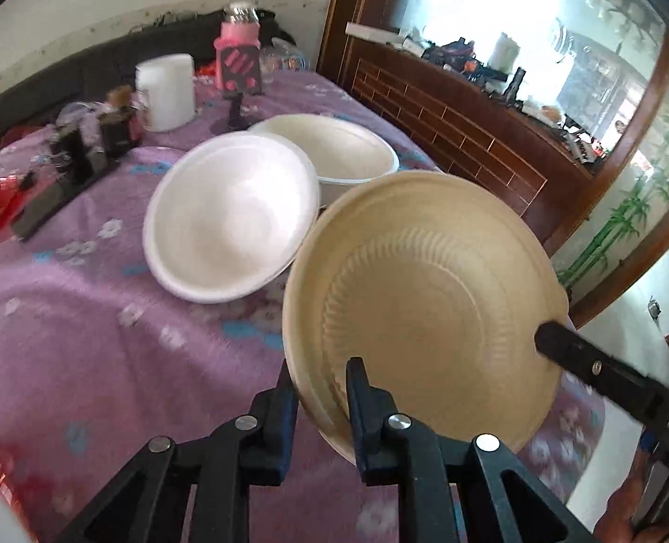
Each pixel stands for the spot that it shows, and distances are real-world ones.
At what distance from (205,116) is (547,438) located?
1.932ft

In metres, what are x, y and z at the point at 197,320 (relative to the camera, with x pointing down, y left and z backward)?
(0.033, 0.096, -0.184)

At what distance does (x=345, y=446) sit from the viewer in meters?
0.09

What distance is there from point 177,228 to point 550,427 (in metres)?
0.38

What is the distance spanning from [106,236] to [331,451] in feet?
0.86

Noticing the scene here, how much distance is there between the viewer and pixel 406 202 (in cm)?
14.8

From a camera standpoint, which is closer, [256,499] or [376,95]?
[256,499]

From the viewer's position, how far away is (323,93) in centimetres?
48.6

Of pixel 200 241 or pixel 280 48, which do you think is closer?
pixel 200 241

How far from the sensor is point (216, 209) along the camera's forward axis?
231mm

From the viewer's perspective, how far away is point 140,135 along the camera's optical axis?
0.989 ft

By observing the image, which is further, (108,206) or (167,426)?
(108,206)

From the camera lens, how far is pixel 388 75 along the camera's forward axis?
969 millimetres

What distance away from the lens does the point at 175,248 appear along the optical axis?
0.651 ft

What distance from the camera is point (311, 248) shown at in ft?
0.40

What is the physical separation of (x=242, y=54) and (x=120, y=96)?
16.8 centimetres

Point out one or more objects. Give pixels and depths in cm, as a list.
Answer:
- purple tablecloth (91, 341): 15.1 cm

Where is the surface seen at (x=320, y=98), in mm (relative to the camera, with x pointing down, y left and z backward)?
(-317, 23, -461)
